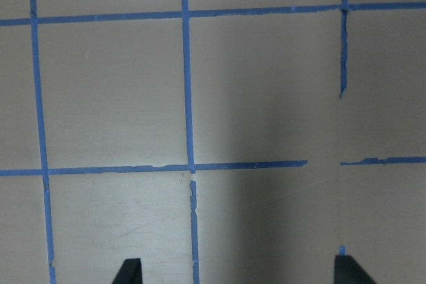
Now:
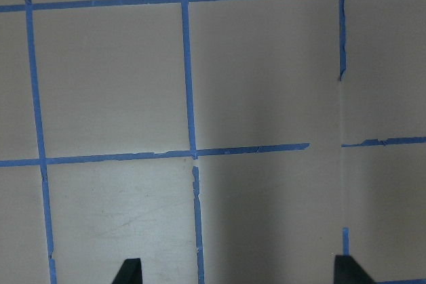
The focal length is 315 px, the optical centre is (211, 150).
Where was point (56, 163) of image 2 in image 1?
[58, 174]
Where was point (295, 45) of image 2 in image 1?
[295, 62]
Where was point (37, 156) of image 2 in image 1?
[40, 167]
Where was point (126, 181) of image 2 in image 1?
[125, 194]
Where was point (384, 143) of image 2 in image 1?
[384, 162]
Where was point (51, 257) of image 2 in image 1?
[52, 265]
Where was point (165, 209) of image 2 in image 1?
[162, 221]
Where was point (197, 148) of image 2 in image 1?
[195, 162]
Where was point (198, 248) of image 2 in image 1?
[194, 261]
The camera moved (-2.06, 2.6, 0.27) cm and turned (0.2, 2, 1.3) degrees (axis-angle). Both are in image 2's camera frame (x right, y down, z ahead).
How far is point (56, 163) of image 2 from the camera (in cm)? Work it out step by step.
Same point in image 1: (58, 174)
Lens distortion: small
Without the rotation = (58, 174) rotated by (-0.2, -2, -1.3) degrees = (45, 179)
Parallax in y = 179 − 163 = 16 px
Pixels from centre = 179 − 150 = 29 px
Depth = (focal length × move down − pixels from centre × move ahead) ÷ parallax = (315 × 2.6 − 29 × 0.27) ÷ 16 = (819 − 7.83) ÷ 16 = 811.17 ÷ 16 = 50.7 cm
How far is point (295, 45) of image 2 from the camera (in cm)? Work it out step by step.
Same point in image 1: (295, 62)
Lens distortion: small
Without the rotation = (295, 62) rotated by (-0.2, -2, -1.3) degrees = (281, 62)
Parallax in y = 62 − 45 = 17 px
Pixels from centre = 62 − 150 = -88 px
Depth = (focal length × move down − pixels from centre × move ahead) ÷ parallax = (315 × 2.6 − (-88) × 0.27) ÷ 17 = (819 − (-23.76)) ÷ 17 = 842.76 ÷ 17 = 49.6 cm
